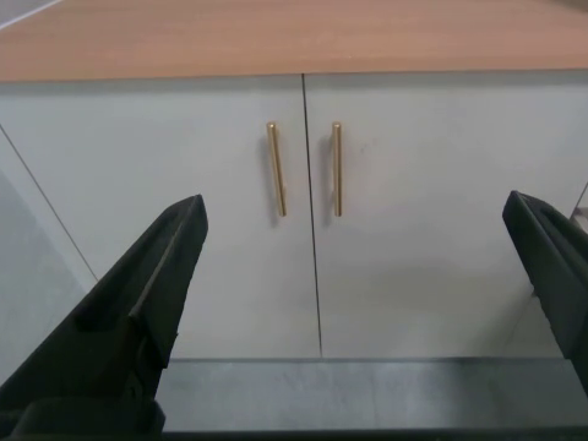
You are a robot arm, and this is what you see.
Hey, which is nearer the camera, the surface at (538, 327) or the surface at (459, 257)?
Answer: surface at (459, 257)
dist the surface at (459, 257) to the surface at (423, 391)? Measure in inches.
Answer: 18.4
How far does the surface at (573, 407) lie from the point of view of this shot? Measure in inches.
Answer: 35.6
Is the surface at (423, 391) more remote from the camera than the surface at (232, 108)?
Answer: Yes.
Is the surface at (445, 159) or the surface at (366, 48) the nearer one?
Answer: surface at (366, 48)
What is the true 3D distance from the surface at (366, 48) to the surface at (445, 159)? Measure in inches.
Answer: 7.5
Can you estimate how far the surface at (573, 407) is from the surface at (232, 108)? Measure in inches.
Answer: 41.1
